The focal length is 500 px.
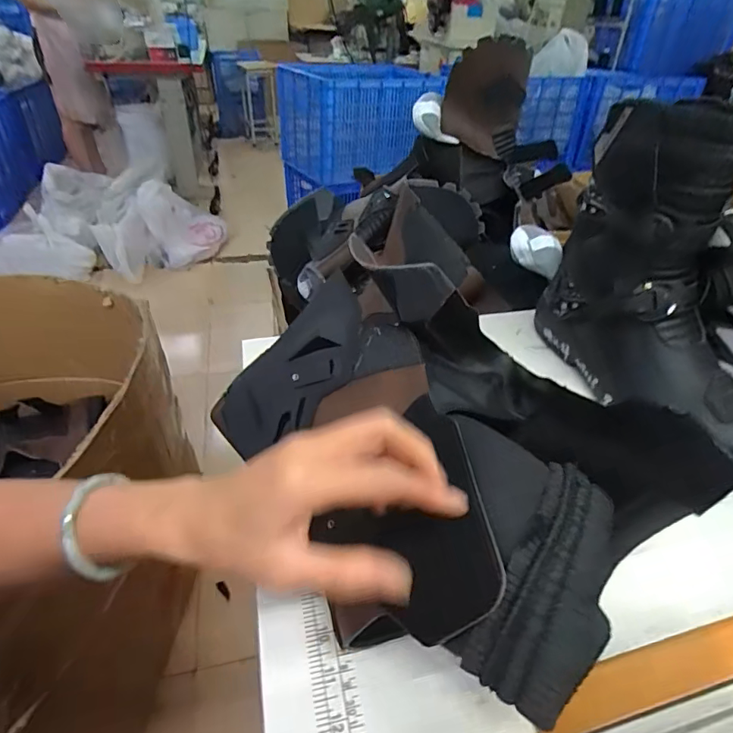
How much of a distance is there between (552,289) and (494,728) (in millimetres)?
449

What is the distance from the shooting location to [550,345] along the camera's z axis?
593 mm

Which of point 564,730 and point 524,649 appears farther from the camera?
point 564,730

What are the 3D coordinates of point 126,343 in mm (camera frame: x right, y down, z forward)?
(-512, -48, 1087)

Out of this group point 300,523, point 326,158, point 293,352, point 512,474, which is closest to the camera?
point 300,523

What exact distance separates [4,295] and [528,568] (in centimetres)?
112.4

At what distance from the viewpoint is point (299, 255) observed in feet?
3.686

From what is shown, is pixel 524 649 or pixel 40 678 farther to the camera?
pixel 40 678

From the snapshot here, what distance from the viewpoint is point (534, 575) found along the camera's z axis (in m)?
0.250

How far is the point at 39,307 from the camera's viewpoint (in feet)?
3.365

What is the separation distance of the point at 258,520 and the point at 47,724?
27.56 inches

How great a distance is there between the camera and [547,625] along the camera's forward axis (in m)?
0.236

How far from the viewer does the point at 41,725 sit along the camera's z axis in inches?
25.76

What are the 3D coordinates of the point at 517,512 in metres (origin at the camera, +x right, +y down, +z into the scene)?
(0.084, 0.081, 0.273)

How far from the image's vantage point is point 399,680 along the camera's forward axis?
0.300 m

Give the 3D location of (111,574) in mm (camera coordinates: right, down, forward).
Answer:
(-155, 127, 304)

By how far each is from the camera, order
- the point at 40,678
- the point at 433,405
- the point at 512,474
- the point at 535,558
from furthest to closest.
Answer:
the point at 40,678 > the point at 433,405 > the point at 512,474 > the point at 535,558

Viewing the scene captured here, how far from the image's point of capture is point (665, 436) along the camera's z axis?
290 millimetres

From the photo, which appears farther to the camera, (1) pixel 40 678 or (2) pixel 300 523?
(1) pixel 40 678

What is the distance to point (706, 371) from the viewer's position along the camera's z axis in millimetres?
449

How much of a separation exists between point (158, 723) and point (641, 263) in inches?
48.46

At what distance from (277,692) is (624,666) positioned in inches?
8.39
